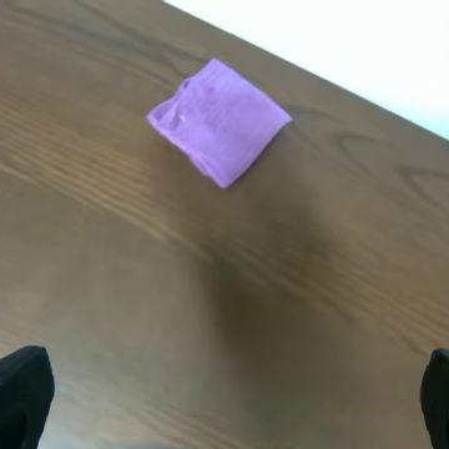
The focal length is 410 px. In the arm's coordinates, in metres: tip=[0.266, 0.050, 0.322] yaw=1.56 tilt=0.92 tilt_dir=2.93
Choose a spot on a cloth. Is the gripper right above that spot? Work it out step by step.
Cloth: pixel (221, 119)
Going straight down, the gripper lands at: (142, 402)
Offset right in the picture ≈ 0.059 m
Offset up in the picture ≈ 0.317 m
Picture right, in the arm's axes = (cos(yaw), sin(yaw)) = (cos(1.56), sin(1.56)) = (0.011, 1.000)
Picture up, in the arm's axes = (-sin(yaw), cos(yaw)) = (-1.000, 0.011)
Move = offset right · picture right + offset up · picture up = 0.059 · (0.011, 1.000) + 0.317 · (-1.000, 0.011) = (-0.316, 0.062) m
Target = tip + move = (0.266, 0.050) + (-0.316, 0.062) = (-0.050, 0.112) m
Length of the move = √((-0.316)² + 0.062²) = 0.322 m
Lined up (within 0.02 m)? 0.322 ≥ 0.02, so no
